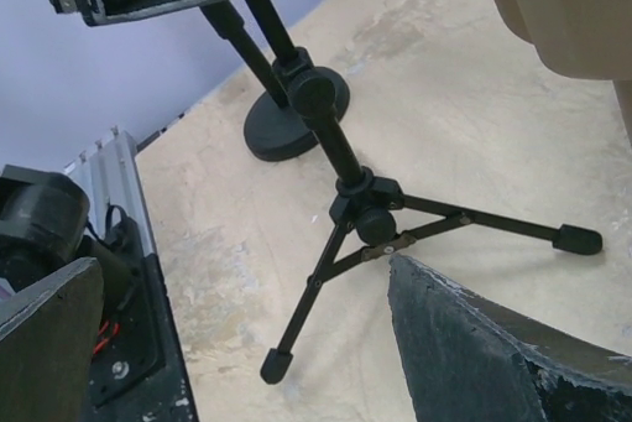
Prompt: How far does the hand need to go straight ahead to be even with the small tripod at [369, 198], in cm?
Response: I'd say 13.1 centimetres.

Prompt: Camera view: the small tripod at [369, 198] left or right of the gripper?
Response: Should be right.

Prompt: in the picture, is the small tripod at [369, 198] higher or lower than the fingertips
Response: The small tripod at [369, 198] is higher in the picture.

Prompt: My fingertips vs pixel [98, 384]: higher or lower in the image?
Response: The fingertips are higher in the image.

